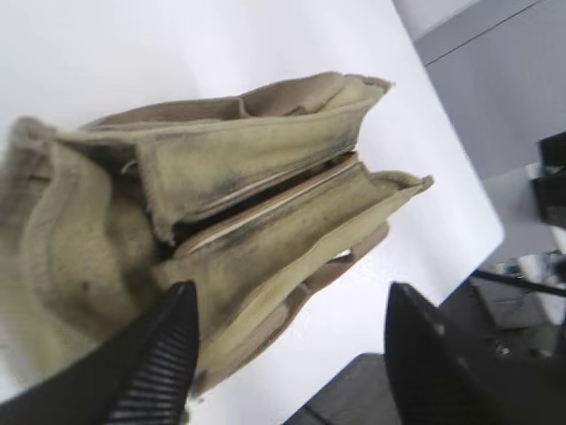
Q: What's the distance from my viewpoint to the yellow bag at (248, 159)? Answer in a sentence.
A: The camera sees the yellow bag at (248, 159) at a depth of 19.4 centimeters.
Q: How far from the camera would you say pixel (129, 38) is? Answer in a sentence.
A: The z-distance from the camera to pixel (129, 38) is 38.8 centimeters.
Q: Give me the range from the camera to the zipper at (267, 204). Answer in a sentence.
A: Measured from the camera, the zipper at (267, 204) is 20.7 centimeters away.
